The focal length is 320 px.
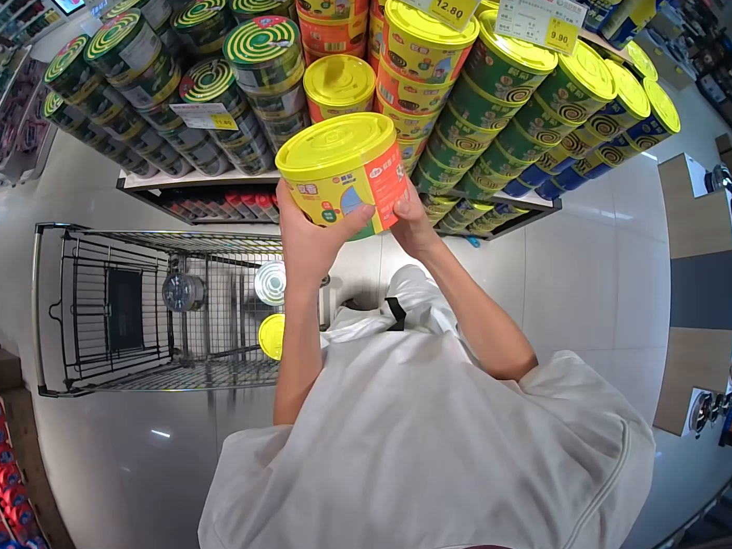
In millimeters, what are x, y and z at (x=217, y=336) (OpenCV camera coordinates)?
(-809, 338, 1603)

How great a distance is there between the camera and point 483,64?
39.5 centimetres

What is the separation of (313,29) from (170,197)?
1013mm

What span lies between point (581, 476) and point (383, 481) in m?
0.166

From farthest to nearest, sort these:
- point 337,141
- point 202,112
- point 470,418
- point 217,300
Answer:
point 217,300, point 202,112, point 337,141, point 470,418

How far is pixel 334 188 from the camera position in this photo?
0.311 metres

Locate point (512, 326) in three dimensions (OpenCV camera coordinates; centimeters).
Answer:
(20.7, 7.1, 41.4)

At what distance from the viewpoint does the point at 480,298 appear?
423 millimetres

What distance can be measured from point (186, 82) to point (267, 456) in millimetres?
708

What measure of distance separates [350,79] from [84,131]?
2.298 feet

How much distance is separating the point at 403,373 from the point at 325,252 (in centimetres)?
18.6

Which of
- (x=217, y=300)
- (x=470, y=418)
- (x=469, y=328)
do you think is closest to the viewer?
(x=470, y=418)

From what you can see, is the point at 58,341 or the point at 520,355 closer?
the point at 520,355

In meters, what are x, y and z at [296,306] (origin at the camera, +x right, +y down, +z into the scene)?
(-0.078, 0.036, 0.357)

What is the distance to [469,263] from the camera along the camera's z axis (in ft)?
5.441

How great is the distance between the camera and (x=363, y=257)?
1.602 meters

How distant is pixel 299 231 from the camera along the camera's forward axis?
0.345 metres

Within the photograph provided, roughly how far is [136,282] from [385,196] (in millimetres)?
963

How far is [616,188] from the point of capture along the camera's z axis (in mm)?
1949

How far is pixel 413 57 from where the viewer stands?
0.383 meters

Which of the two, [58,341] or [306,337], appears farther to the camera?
[58,341]

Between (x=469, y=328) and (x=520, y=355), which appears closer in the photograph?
(x=520, y=355)

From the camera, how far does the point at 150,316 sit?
937mm
